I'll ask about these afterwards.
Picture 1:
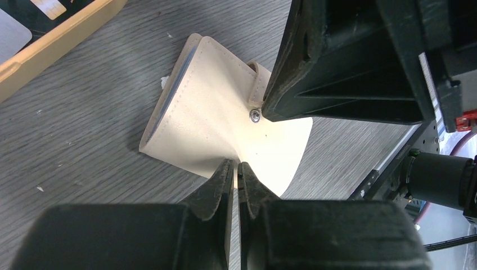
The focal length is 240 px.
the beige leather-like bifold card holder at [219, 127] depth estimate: 0.139 meters
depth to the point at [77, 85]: 0.120 meters
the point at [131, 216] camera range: 0.033 meters
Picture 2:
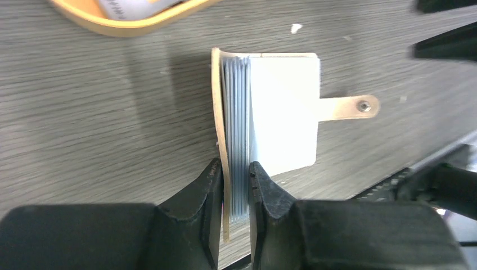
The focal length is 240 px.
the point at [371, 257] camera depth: 0.030 meters
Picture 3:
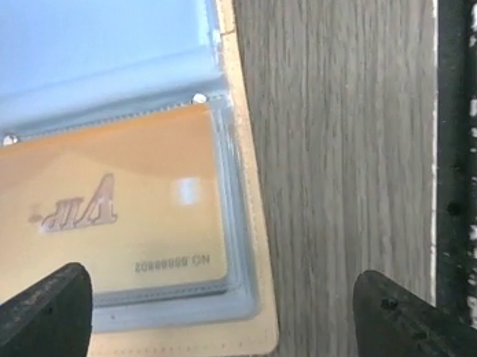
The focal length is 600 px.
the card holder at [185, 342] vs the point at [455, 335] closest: the point at [455, 335]
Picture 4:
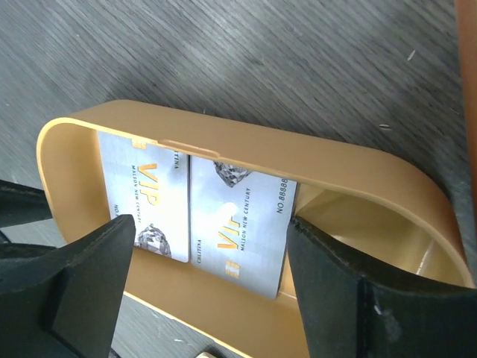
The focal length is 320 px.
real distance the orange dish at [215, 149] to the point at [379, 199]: 0.055 meters
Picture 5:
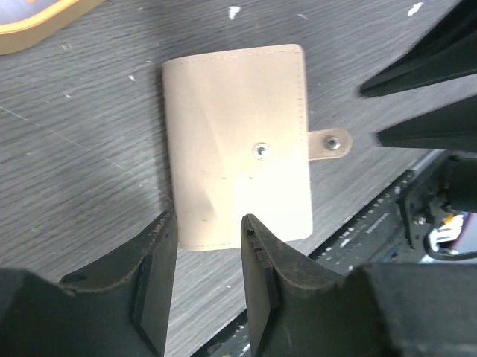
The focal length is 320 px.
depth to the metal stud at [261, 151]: 0.171 meters
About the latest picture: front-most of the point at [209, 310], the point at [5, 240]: the point at [5, 240]
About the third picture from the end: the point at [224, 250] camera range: 0.175 meters
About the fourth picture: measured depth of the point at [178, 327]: 0.250 meters
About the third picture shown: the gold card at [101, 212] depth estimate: 0.189 meters
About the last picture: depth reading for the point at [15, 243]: 0.140 meters
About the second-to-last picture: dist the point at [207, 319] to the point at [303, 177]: 0.102 meters
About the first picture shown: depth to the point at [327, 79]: 0.103 meters
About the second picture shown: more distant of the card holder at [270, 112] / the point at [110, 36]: the card holder at [270, 112]
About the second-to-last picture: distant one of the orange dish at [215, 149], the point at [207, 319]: the point at [207, 319]
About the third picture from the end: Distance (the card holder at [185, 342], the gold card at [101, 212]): 0.050 meters
